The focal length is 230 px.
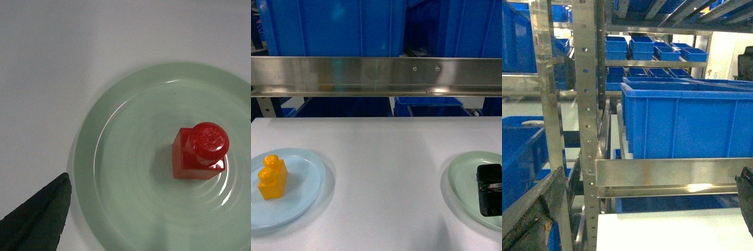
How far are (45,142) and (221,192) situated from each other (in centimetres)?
15.7

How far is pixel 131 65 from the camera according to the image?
0.24m

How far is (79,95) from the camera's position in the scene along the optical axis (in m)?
0.23

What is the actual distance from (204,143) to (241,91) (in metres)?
0.10

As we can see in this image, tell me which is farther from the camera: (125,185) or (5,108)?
(5,108)

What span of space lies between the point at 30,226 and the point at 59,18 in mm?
261

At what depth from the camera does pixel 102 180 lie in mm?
189

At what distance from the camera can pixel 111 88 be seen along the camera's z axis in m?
0.21

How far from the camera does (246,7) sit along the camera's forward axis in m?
0.28

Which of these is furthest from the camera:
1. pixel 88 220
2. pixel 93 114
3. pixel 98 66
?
pixel 98 66

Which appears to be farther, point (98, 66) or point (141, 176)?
point (98, 66)

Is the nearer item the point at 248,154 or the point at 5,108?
the point at 248,154

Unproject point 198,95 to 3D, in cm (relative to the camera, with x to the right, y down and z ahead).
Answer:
(7.2, -3.0, 21.9)

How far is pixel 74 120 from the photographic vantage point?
0.22 metres

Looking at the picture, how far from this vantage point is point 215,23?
268 mm

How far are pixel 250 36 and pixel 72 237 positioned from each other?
282 millimetres

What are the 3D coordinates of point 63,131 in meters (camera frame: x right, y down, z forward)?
(-0.055, 0.006, 0.212)

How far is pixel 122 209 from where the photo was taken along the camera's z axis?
178 millimetres

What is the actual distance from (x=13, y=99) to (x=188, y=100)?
0.17m

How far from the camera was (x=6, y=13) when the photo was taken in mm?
281

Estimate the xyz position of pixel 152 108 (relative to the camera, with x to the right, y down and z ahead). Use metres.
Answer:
(0.026, -0.016, 0.214)

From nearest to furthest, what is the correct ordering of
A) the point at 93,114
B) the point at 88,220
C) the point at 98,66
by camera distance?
the point at 88,220 < the point at 93,114 < the point at 98,66

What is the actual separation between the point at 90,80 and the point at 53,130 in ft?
0.20
